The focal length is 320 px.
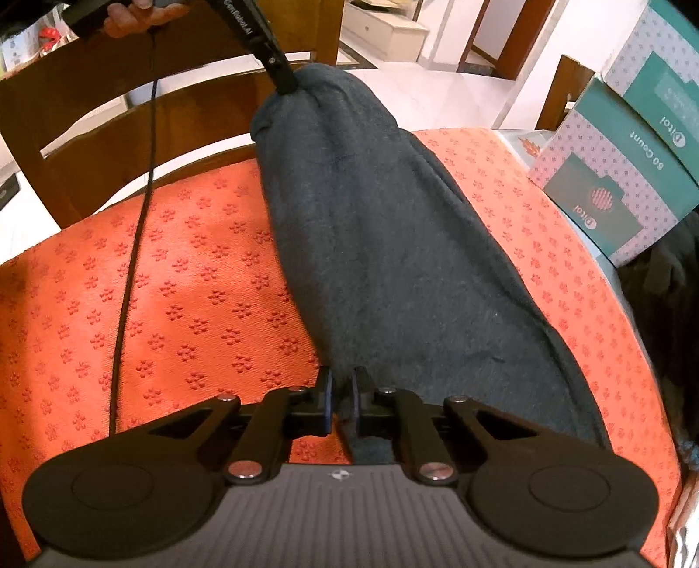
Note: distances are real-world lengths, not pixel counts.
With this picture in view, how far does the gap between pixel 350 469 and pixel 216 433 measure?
3.3 centimetres

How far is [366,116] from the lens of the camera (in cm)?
23.7

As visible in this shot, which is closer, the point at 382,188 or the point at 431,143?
the point at 382,188

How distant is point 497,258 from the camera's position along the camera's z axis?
224 millimetres

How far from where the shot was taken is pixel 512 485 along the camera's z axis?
0.151ft

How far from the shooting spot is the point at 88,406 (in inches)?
5.89

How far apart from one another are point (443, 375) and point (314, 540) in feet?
0.50

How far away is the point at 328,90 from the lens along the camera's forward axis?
0.734ft

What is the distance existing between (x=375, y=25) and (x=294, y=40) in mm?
2738

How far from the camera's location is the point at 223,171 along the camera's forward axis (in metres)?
0.24

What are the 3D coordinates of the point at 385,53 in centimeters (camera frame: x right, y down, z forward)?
(37.7, -200.8, 213.8)

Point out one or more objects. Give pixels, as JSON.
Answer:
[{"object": "black cable", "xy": [130, 271]}]

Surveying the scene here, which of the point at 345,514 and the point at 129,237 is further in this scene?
the point at 129,237

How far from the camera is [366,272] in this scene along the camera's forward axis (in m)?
0.20

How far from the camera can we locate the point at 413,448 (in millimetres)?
62

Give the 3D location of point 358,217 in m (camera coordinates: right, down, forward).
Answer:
(0.012, -0.052, 0.213)

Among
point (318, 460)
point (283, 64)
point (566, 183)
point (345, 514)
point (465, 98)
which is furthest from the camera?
point (465, 98)

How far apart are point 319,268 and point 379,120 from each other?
0.15 m
